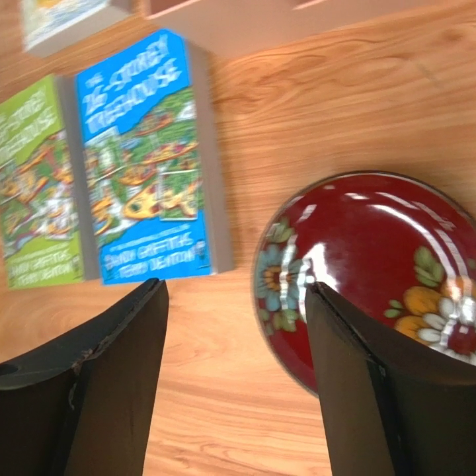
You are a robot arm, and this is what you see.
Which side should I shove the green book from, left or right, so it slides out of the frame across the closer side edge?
right

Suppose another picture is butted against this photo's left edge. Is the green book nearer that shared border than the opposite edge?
yes

